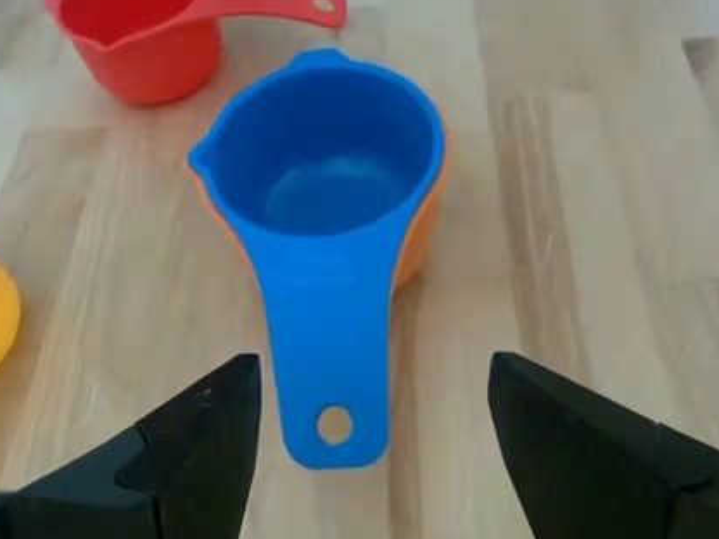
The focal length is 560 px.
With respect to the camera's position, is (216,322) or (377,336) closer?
(377,336)

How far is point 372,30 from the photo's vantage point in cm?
30.5

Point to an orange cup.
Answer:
(422,232)

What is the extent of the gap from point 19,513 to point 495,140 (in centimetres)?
24.7

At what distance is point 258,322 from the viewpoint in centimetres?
21.6

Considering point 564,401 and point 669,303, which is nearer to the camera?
point 564,401

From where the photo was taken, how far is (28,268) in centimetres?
23.8

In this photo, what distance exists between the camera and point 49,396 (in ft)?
0.67

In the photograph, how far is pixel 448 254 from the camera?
0.23 m

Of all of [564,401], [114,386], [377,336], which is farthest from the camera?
[114,386]

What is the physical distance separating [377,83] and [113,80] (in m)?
0.14

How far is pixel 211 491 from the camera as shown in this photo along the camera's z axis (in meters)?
0.07

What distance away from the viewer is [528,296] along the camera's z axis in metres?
0.21

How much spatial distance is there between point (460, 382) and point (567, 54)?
18.0cm

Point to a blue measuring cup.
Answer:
(322, 163)

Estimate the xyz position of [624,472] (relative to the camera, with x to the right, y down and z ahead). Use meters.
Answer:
(0.031, 0.024, 0.066)

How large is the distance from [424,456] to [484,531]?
0.094 feet

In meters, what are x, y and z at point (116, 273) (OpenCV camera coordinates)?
(-0.104, 0.002, 0.233)

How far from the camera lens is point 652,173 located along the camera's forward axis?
24.0 centimetres
